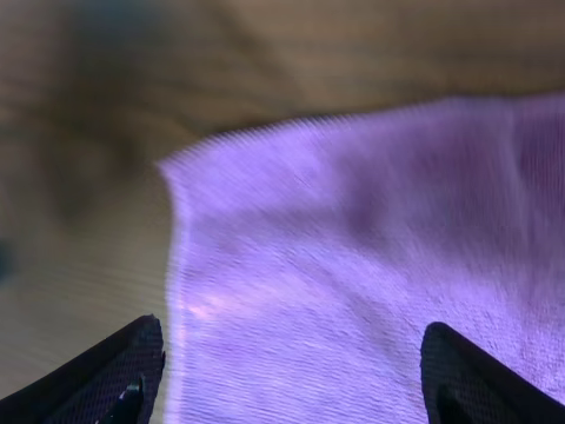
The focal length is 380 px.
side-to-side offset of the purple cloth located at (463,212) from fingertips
6.8 cm right.
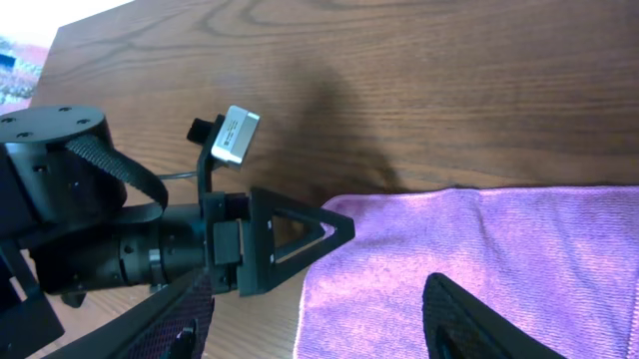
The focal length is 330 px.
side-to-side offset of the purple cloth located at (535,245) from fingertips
15.8 cm right.
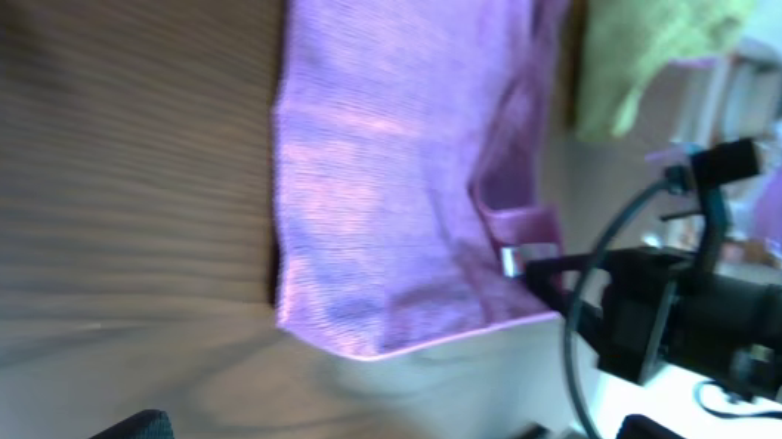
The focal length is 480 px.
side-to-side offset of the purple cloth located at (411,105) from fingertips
1.4 cm right.
